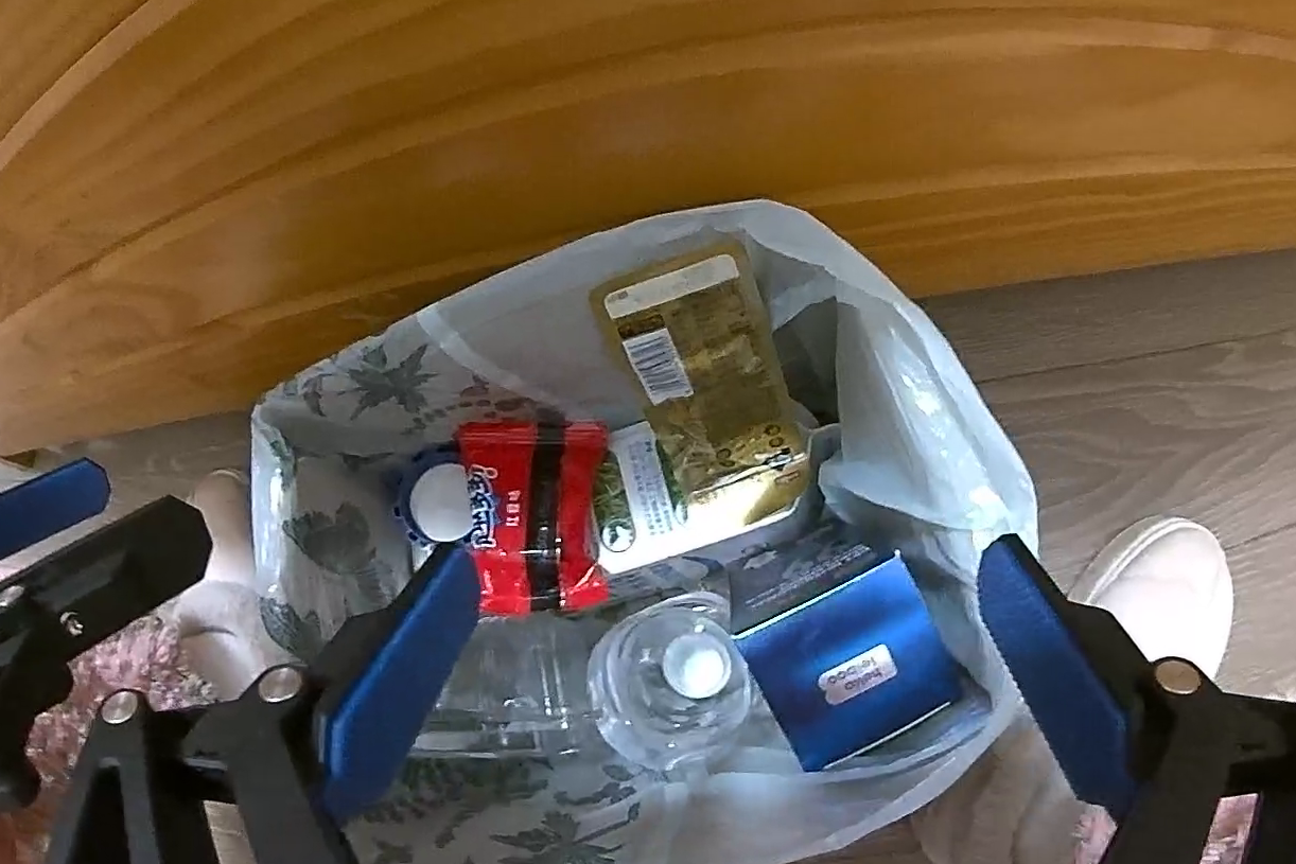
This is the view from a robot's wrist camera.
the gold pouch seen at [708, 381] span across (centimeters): 5.7
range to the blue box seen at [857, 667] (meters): 0.186
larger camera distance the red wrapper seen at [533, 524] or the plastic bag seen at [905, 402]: red wrapper
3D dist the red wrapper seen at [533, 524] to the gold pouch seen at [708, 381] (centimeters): 9.9
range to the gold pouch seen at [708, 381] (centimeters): 25.4
